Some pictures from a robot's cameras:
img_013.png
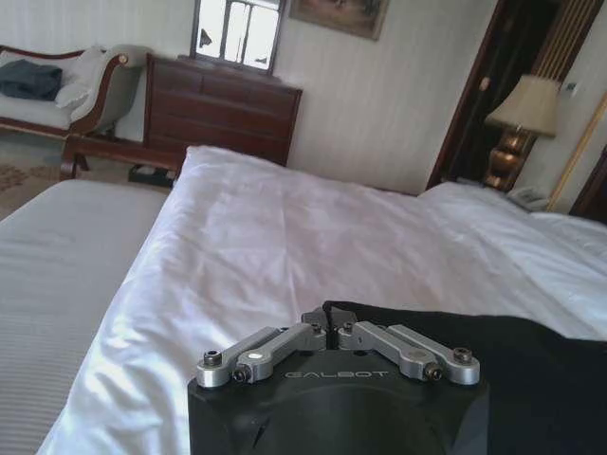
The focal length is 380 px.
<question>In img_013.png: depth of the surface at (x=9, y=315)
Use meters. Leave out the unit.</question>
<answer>0.77</answer>
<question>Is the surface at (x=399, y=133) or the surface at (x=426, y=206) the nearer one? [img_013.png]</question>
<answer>surface at (x=426, y=206)</answer>
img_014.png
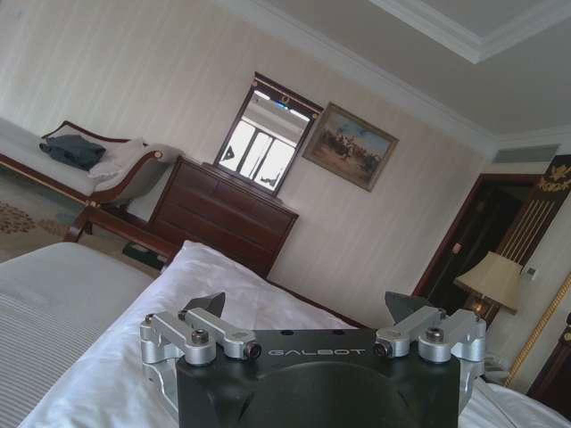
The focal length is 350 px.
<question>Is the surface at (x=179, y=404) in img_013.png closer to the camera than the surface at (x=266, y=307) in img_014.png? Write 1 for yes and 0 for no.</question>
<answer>1</answer>
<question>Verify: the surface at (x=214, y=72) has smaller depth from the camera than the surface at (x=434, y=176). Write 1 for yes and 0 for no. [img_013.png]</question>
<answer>1</answer>
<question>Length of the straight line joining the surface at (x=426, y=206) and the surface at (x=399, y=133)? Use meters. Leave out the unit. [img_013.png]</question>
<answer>2.16</answer>
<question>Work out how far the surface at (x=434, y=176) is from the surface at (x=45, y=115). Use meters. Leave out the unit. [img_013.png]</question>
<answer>3.33</answer>
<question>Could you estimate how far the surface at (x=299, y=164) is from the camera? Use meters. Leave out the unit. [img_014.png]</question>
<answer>3.56</answer>
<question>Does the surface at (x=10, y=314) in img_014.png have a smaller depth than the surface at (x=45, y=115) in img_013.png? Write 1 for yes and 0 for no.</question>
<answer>1</answer>
